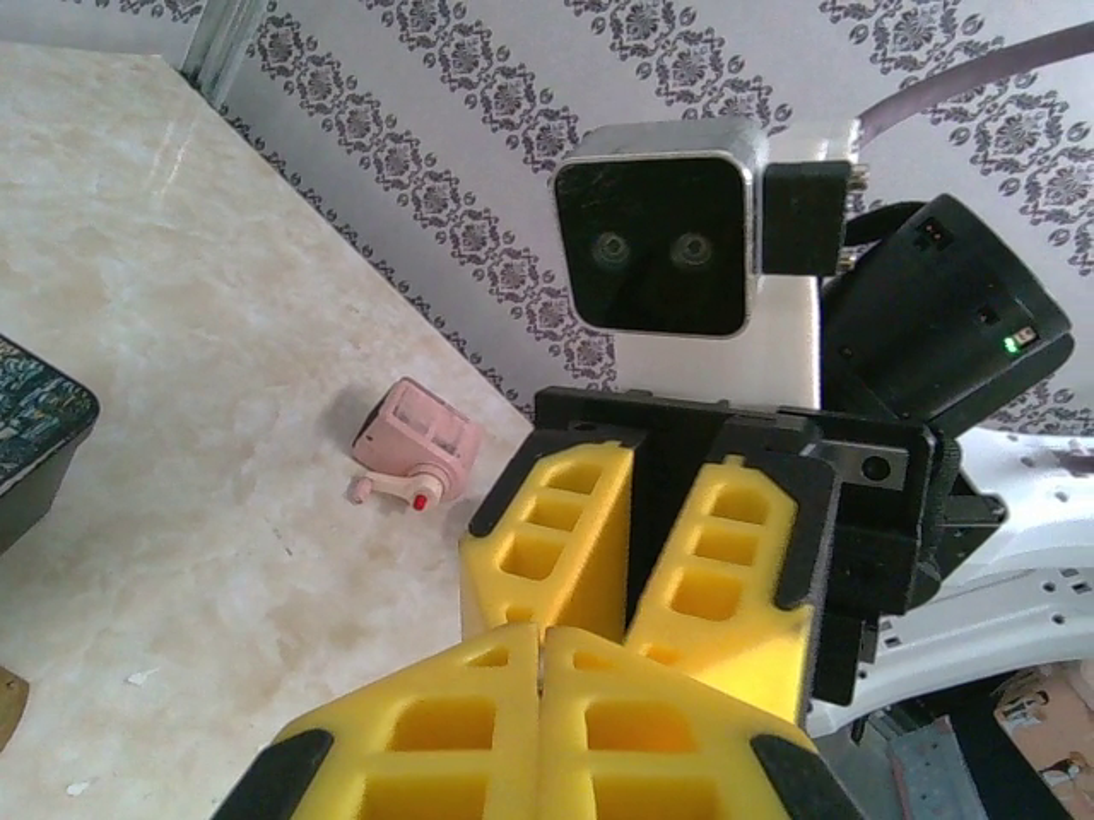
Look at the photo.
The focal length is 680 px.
Operator: Ignore everything else; how wide is the pink toy @ x=416, y=455? A rough figure will do.
Robot: 9 centimetres
Operator: For this image, determine the depth of the pink toy @ x=416, y=455. A rough figure will do.
Robot: 50 centimetres
